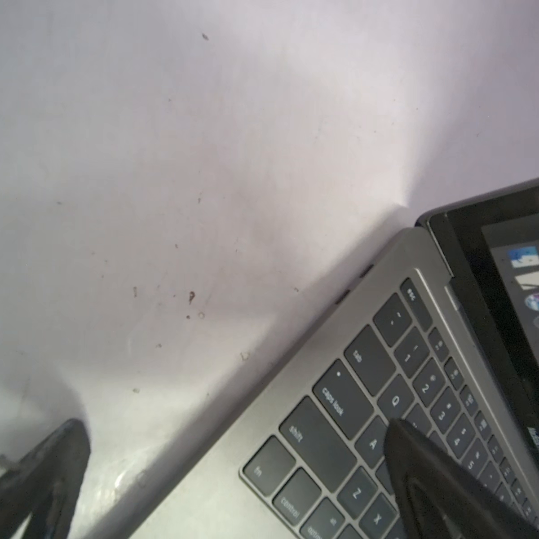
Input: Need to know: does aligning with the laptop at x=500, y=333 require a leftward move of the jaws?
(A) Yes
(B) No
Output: B
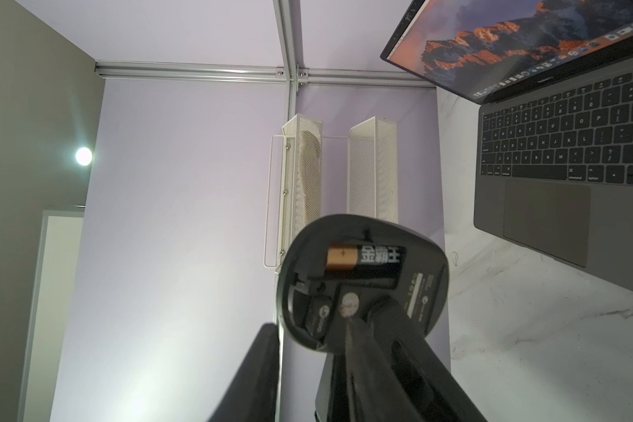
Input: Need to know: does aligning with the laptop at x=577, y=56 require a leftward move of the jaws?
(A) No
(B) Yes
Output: A
